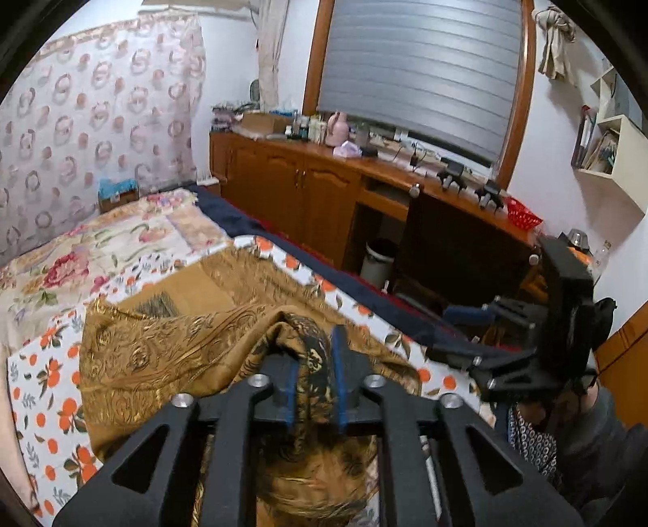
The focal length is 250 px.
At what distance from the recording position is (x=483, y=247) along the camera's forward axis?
24.03 inches

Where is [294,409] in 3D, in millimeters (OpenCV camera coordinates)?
(-7, 42, 68)

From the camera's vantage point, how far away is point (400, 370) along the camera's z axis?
0.809ft

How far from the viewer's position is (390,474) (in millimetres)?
40

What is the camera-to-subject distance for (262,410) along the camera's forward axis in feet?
0.22

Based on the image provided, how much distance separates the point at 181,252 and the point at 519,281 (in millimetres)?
1115

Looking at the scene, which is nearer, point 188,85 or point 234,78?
point 188,85

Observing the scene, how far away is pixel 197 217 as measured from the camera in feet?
3.35

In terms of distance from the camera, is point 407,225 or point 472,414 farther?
point 407,225

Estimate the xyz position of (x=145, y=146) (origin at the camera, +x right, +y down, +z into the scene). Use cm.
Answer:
(-130.2, -94.8, 138.1)

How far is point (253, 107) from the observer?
164.6 centimetres

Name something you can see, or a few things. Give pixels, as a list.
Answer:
- garment [170,357]
- floral quilt [101,247]

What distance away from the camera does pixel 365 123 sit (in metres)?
1.33

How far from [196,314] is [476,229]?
2.307 feet

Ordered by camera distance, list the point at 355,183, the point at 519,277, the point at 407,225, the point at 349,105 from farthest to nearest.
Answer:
the point at 349,105
the point at 355,183
the point at 407,225
the point at 519,277

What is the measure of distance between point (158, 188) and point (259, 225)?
1300 mm

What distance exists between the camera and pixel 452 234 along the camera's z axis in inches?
26.08

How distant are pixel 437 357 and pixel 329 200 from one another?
122.1 centimetres
